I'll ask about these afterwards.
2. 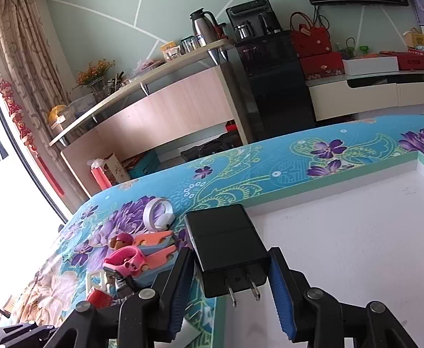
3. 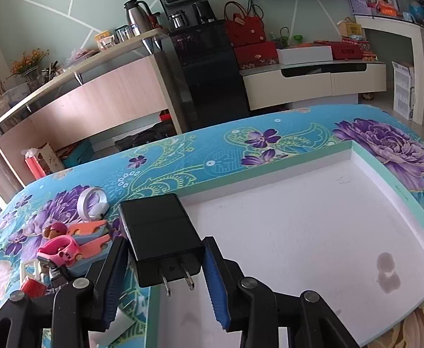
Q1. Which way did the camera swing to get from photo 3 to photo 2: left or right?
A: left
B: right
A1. A

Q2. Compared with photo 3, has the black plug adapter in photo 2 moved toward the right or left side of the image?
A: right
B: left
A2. A

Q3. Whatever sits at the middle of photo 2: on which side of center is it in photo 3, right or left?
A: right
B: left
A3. B

